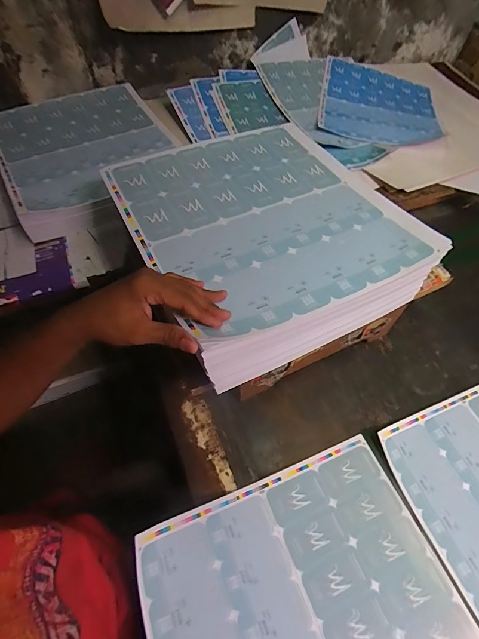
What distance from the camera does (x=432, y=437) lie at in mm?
584

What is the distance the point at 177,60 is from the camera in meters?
0.96

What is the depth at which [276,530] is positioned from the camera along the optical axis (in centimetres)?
49.2

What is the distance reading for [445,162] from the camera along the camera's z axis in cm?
87.7

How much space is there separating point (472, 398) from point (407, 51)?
3.896ft

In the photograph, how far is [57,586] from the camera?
375 millimetres

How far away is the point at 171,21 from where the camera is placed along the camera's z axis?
0.84 meters

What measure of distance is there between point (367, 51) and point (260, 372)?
1.21m

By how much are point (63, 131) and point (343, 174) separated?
670mm

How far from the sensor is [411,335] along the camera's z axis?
0.70m

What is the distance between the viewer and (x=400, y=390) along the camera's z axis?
0.63 metres

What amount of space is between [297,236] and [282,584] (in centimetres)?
46.7

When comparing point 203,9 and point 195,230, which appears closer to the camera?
point 195,230

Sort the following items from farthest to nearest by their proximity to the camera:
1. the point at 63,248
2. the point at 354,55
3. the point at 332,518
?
the point at 354,55, the point at 63,248, the point at 332,518

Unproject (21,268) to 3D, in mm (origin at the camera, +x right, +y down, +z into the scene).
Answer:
(-409, -96, 643)

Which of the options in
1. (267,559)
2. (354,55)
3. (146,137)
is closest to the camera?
(267,559)

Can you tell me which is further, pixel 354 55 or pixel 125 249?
pixel 354 55

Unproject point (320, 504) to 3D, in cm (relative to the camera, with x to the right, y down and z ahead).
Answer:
(12.4, 28.2, 52.2)

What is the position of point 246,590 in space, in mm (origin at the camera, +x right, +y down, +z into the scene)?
(9, 347, 438)

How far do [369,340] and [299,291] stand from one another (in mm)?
334

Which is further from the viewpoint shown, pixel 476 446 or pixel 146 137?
pixel 146 137

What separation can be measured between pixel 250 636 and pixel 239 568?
0.219 ft

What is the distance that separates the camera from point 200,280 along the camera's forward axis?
0.42m
